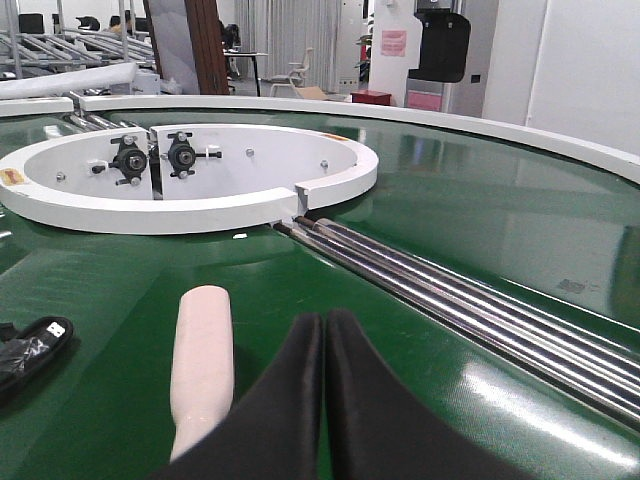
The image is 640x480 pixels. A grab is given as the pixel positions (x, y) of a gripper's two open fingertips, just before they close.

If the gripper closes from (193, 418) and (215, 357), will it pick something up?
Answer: No

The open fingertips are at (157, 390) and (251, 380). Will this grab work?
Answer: Yes

